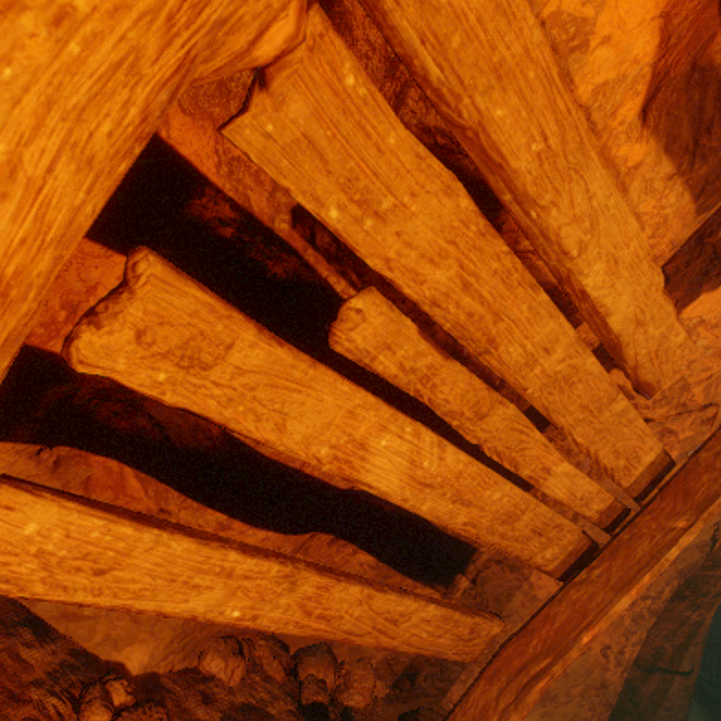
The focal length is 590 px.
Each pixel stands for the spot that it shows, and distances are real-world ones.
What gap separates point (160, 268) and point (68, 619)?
5.98ft

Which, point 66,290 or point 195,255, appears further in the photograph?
point 195,255

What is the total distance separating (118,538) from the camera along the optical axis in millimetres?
1250

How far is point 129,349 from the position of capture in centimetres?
109

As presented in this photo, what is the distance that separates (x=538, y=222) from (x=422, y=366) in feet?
1.46

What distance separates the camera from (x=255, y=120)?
1019mm

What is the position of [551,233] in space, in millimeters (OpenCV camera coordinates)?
(472, -309, 1501)

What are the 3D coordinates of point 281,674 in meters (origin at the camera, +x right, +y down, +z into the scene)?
(-0.41, 1.64, 2.95)

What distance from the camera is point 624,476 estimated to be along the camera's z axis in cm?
243

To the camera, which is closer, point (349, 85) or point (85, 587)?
point (349, 85)

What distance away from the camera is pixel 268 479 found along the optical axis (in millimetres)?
2253

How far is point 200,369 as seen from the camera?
118cm

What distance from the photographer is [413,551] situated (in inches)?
122

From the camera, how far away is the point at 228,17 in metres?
0.68

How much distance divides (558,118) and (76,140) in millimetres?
1056

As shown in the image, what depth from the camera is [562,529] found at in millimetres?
2375

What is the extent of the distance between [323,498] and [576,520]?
1.90m

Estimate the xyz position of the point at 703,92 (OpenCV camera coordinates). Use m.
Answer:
(1.11, -0.86, 2.00)

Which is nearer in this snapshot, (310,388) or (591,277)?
(310,388)

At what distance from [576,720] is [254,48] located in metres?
4.41

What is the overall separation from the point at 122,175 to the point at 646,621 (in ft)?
15.1

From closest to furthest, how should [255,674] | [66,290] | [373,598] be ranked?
1. [66,290]
2. [373,598]
3. [255,674]

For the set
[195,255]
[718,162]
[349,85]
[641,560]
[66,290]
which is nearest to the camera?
[349,85]
